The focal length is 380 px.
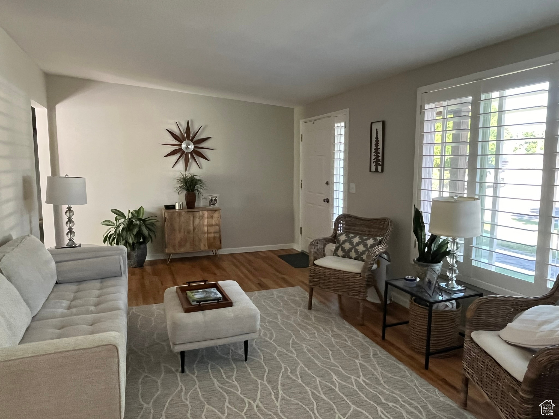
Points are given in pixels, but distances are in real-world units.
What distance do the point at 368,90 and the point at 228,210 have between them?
2805 millimetres

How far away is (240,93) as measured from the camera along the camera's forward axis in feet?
17.6

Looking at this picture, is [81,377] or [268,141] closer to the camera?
[81,377]

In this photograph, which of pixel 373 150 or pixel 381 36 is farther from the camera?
pixel 373 150

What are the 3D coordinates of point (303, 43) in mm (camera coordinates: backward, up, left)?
(-3111, 1343, -191)

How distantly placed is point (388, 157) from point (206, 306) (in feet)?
7.83

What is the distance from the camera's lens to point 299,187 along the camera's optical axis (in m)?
6.16

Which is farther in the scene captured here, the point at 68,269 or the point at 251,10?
the point at 68,269

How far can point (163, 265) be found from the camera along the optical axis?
5.30m

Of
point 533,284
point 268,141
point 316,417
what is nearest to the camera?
point 316,417

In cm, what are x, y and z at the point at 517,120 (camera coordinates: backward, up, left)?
(-263, 61, -163)

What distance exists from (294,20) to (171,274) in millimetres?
3447

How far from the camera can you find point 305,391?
240cm

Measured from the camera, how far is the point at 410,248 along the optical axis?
3.69 meters

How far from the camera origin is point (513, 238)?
2.68m

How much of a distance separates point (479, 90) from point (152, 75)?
356 cm

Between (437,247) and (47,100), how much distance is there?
192 inches

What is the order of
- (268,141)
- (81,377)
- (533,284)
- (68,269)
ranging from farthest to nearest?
(268,141)
(68,269)
(533,284)
(81,377)

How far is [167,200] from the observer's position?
5562 millimetres

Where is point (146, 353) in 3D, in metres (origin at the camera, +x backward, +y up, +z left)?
(-2.86, -1.08, 0.99)

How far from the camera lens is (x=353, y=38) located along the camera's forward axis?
2.89m

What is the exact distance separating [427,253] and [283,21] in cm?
204

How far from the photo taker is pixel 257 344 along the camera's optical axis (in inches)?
118
